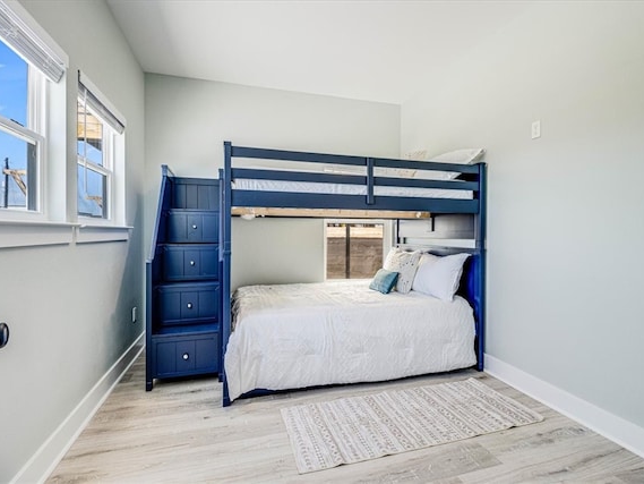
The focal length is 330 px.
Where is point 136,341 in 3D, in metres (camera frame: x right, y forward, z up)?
(-1.65, 3.01, -0.89)

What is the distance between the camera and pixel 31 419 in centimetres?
145

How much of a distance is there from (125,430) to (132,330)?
122 centimetres

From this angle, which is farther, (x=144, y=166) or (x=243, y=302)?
(x=144, y=166)

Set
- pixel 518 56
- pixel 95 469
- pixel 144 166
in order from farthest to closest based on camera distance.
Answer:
pixel 144 166
pixel 518 56
pixel 95 469

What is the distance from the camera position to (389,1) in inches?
87.0

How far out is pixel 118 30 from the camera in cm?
258

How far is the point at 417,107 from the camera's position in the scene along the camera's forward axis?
12.3 ft

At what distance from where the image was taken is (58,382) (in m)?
1.68

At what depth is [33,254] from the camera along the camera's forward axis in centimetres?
147

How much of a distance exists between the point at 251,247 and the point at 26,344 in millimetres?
2309

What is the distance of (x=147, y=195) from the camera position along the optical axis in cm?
337

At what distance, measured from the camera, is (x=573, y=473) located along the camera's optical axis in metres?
1.51

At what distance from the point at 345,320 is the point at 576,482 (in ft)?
4.72

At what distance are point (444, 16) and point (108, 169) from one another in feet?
9.08

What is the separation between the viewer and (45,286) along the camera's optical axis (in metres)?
1.57

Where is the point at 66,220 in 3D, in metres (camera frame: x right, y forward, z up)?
(-1.31, 1.75, 0.11)

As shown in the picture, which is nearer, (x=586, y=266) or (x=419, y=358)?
(x=586, y=266)

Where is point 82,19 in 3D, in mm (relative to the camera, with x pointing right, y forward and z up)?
(-1381, 1957, 1282)

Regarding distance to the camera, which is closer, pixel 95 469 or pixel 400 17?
pixel 95 469

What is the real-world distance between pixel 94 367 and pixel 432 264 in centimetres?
258

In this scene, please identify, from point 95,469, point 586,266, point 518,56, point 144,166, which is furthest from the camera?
point 144,166

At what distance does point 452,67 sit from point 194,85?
258cm
